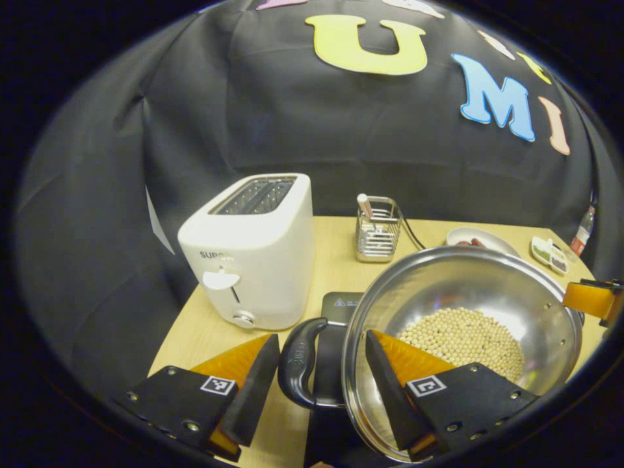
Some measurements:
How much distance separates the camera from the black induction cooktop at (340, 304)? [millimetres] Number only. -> 247
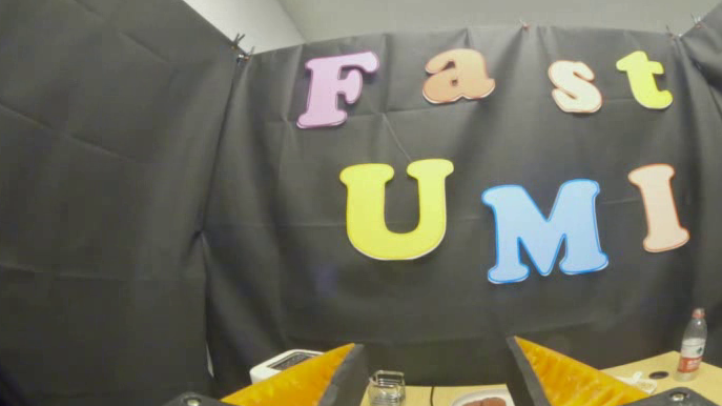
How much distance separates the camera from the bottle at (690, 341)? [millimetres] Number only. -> 429
